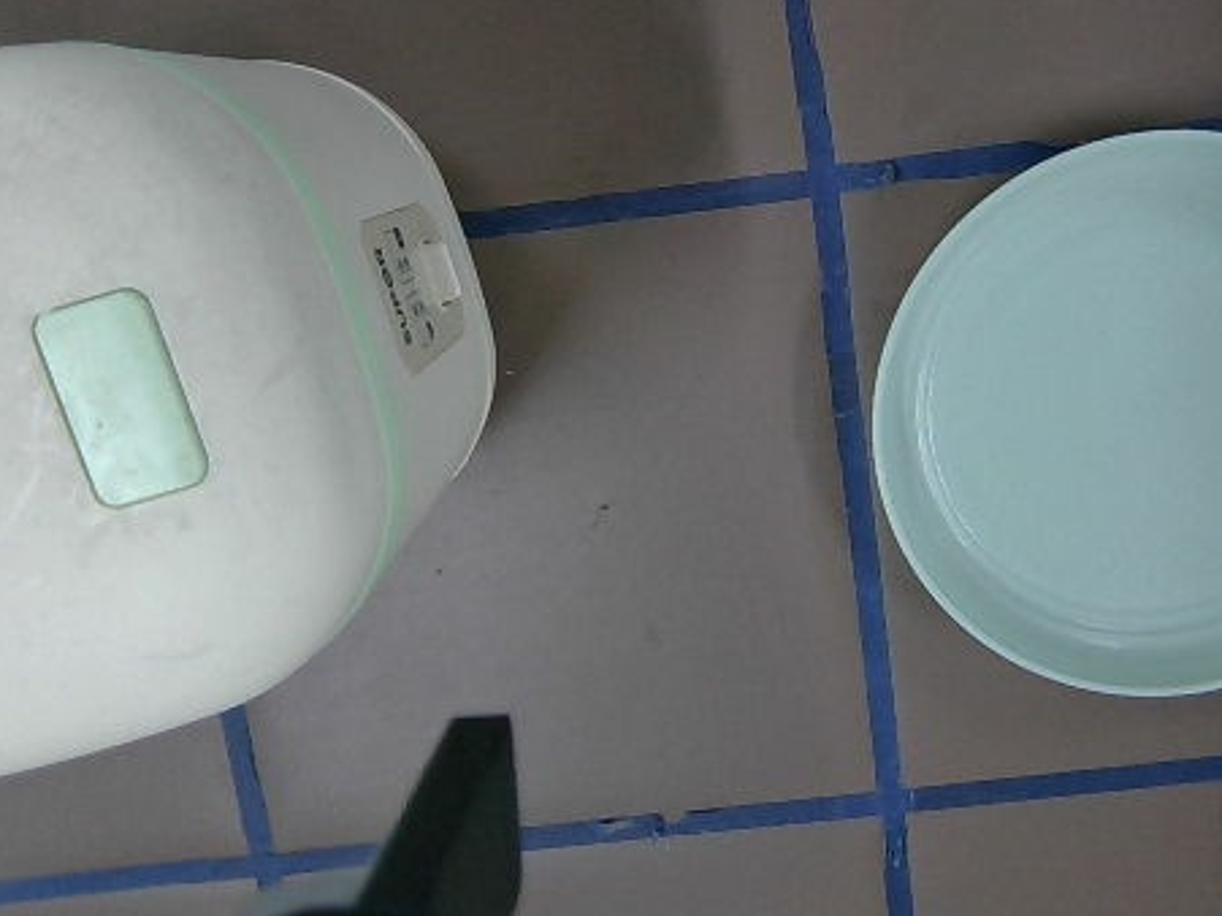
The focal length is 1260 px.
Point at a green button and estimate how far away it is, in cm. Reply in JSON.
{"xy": [107, 356], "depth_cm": 27.0}
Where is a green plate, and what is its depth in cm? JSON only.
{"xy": [1166, 394], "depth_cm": 45.3}
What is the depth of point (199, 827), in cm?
49.5
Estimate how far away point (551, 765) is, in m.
0.488
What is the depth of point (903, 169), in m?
0.448
